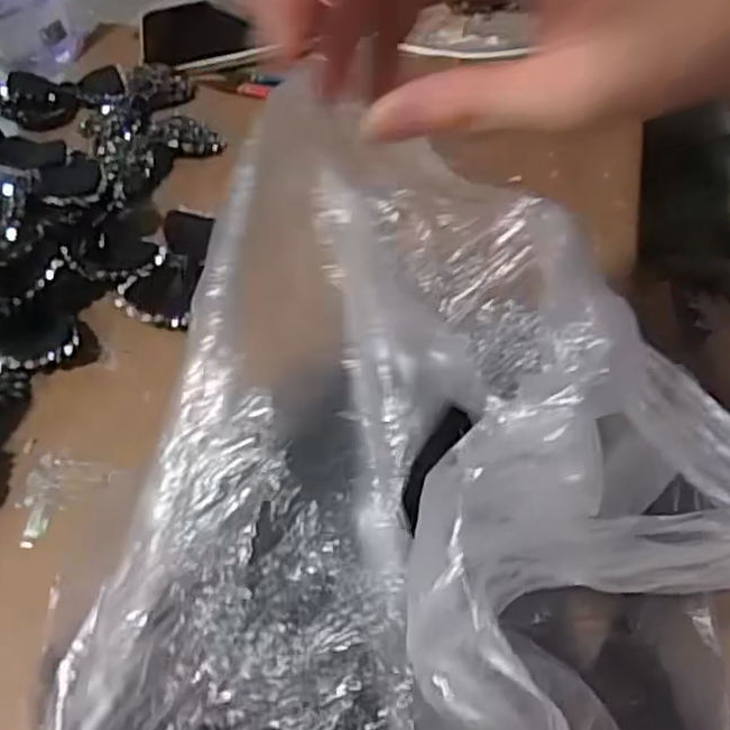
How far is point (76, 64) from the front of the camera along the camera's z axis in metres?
0.668

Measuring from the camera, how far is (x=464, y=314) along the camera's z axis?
25.3 centimetres

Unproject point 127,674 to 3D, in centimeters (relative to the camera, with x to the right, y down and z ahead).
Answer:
(-6.3, 8.4, 21.5)

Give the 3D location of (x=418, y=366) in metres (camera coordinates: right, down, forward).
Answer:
(0.019, 0.000, 0.247)

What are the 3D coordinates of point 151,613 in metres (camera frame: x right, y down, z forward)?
(-0.057, 0.068, 0.218)

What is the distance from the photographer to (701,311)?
3.634 ft

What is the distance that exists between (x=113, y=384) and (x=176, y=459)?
0.824ft

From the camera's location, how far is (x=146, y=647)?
0.215 metres

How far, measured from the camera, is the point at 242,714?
0.190 m

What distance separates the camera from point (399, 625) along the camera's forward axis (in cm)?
18.6

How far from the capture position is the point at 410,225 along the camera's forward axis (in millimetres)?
285

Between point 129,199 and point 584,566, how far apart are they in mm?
452

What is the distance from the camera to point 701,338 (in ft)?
3.692

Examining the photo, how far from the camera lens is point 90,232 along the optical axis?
0.502m

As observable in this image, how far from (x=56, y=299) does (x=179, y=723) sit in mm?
335

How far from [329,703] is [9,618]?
0.265 metres

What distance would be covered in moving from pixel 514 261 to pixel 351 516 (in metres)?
0.098
